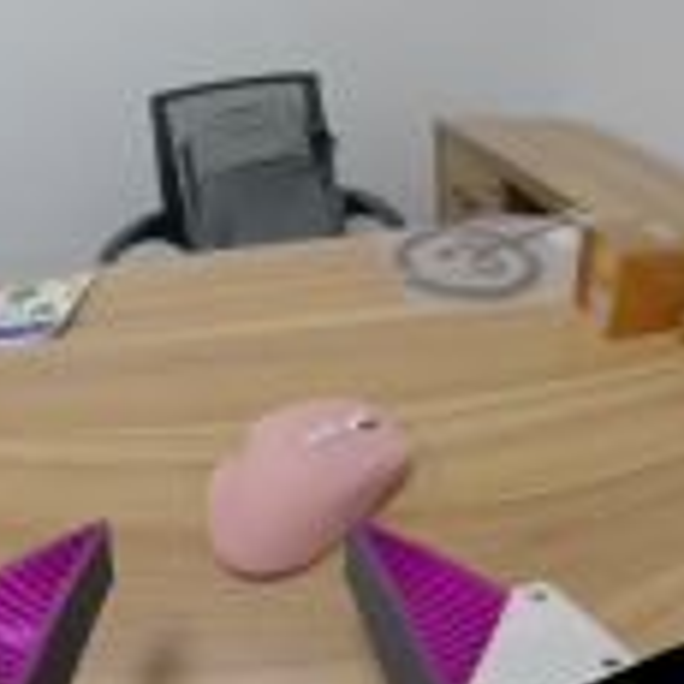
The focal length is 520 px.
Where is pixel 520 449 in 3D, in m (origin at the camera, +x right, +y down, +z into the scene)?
(0.112, 0.064, 0.302)

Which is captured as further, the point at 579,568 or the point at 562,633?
the point at 579,568

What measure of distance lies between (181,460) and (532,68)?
5.878 ft

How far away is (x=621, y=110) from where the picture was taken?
1630 mm

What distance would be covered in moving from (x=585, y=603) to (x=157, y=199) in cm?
168.0

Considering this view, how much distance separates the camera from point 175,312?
464 mm

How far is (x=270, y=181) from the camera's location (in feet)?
3.520

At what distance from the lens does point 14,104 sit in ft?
4.366

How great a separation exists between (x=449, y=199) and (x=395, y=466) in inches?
44.03

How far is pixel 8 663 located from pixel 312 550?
0.179 m

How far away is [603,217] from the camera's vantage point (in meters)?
0.629

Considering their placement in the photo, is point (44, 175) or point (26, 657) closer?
point (26, 657)

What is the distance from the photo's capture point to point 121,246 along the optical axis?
1005mm

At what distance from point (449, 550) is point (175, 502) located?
0.152 meters

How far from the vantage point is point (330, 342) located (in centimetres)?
41.0

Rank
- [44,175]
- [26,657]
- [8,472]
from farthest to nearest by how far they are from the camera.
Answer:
[44,175] → [8,472] → [26,657]

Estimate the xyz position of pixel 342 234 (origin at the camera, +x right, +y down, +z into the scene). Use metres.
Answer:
(0.005, -0.225, 1.091)

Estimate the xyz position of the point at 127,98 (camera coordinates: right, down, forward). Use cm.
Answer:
(-63.9, -77.7, 141.1)

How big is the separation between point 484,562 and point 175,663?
0.502 feet

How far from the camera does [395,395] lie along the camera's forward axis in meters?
0.352

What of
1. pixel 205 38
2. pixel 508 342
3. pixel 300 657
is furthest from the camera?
pixel 205 38

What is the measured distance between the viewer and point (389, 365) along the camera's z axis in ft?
1.250

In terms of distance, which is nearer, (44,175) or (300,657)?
(300,657)
